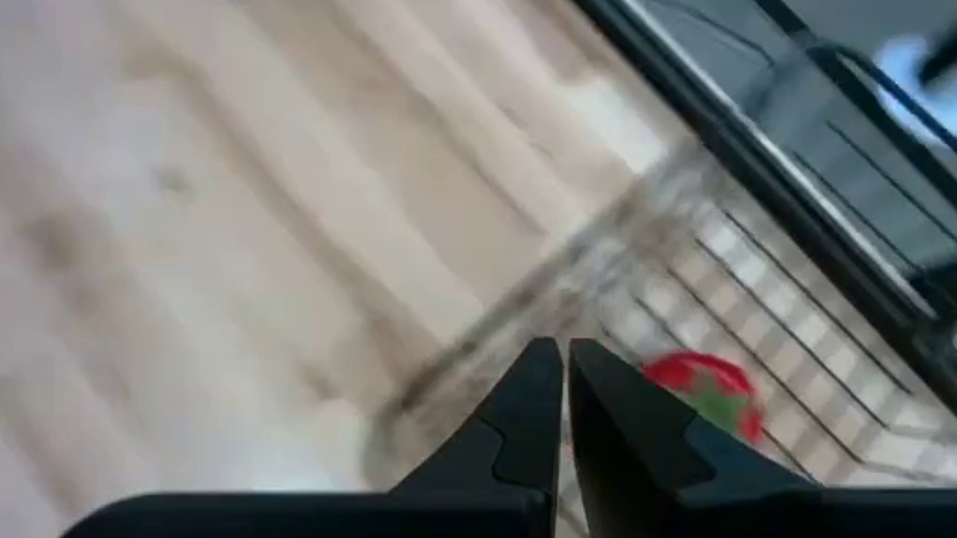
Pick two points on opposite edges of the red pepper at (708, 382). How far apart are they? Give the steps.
Real size ≈ 5.4 cm
Edge pixels: (667, 354), (764, 421)
Apparent size = √((764 − 667)² + (421 − 354)²) = 118 px
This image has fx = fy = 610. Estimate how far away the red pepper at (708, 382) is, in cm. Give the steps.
Distance = focal length × real size ÷ apparent size = 610 × 5.4 ÷ 118 = 27.9 cm
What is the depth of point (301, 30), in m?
0.382
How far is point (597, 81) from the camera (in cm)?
40.3
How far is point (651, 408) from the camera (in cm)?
7.7
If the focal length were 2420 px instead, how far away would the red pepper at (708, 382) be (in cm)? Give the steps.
Distance = focal length × real size ÷ apparent size = 2420 × 5.4 ÷ 118 = 110.7 cm
